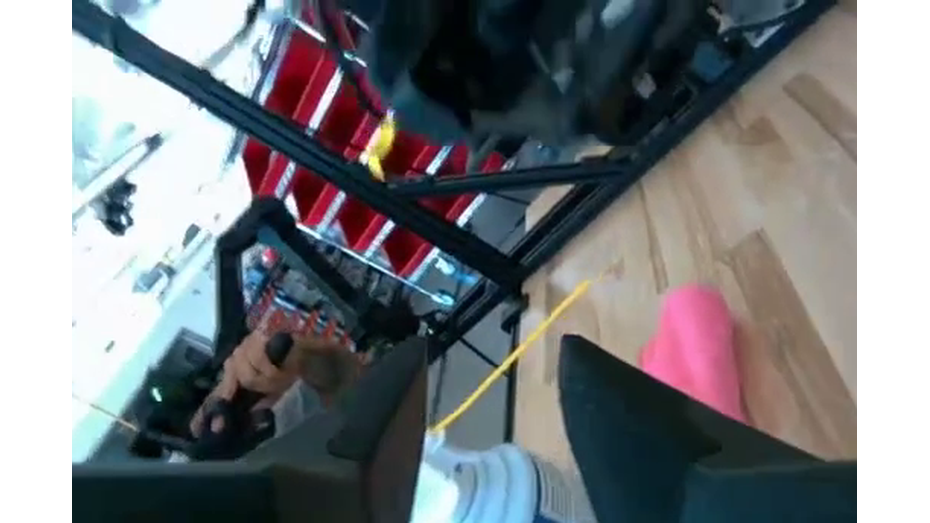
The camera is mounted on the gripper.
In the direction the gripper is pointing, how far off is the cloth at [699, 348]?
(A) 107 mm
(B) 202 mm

B

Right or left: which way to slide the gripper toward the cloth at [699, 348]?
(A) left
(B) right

B

